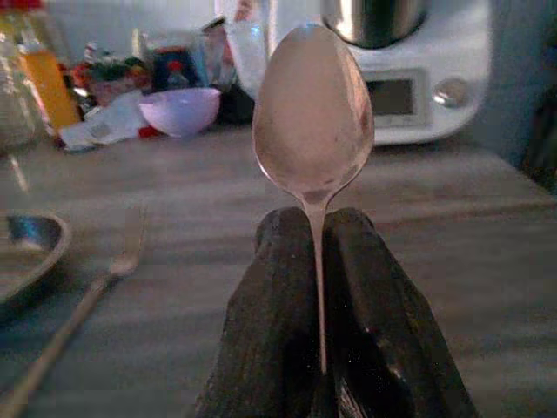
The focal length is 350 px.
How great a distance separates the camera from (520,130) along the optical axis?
2.514ft

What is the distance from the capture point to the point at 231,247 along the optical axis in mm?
290

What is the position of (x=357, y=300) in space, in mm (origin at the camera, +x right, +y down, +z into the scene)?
(14, 17, 63)

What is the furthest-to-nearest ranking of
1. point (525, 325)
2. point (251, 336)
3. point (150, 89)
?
point (150, 89)
point (525, 325)
point (251, 336)

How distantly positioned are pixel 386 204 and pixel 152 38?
57.5 cm

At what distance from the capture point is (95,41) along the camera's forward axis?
27.78 inches

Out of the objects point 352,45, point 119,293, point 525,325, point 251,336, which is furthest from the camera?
point 352,45

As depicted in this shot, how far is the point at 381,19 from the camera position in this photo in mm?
447

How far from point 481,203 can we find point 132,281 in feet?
1.004

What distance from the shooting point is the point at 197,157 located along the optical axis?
0.508m

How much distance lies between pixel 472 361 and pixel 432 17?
1.454 feet

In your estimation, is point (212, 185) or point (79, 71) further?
point (79, 71)

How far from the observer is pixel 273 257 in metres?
0.072

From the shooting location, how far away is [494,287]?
22.5 cm

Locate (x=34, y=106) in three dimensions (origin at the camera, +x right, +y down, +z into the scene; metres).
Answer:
(-0.466, -0.187, 0.673)

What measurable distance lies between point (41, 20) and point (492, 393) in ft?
2.879

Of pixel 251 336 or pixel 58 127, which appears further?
pixel 58 127

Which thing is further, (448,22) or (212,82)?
(212,82)

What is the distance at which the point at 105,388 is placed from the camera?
0.599 feet

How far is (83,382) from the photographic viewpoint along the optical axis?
18.7 cm

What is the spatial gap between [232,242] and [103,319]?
0.362 feet

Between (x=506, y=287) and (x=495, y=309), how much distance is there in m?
0.024

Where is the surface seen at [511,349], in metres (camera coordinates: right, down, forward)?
(0.121, 0.076, 0.183)
